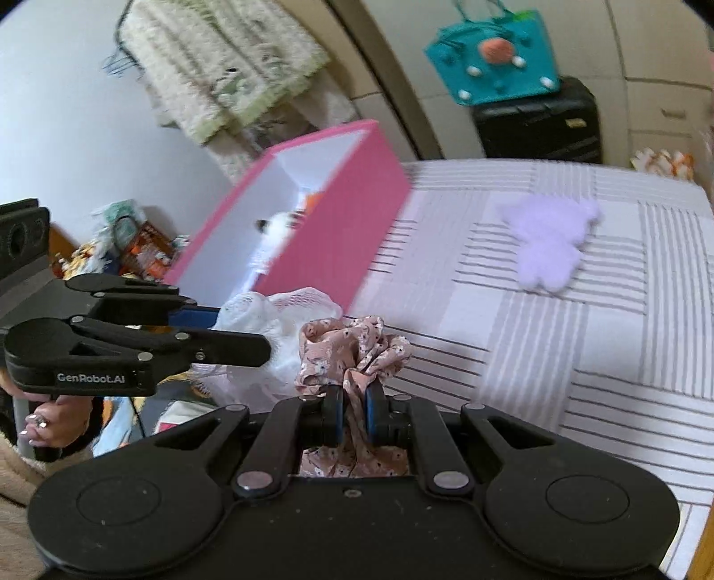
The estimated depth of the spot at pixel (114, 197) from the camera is 43in.
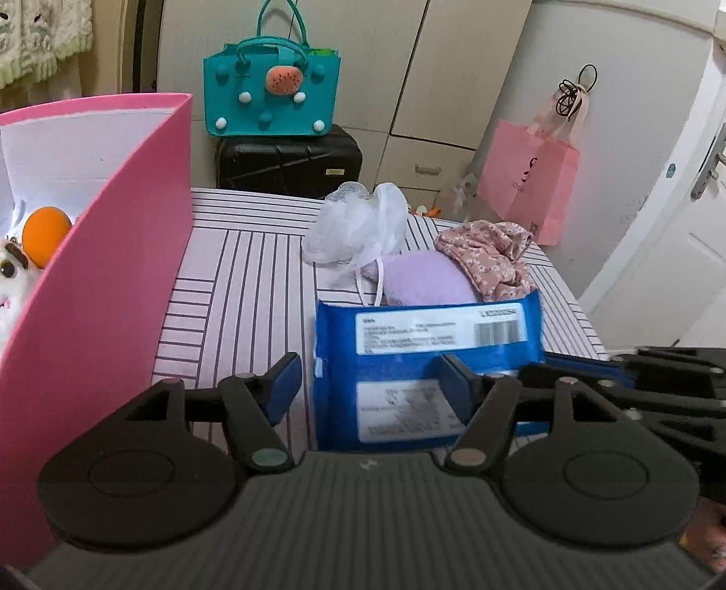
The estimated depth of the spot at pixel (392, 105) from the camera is 36in.
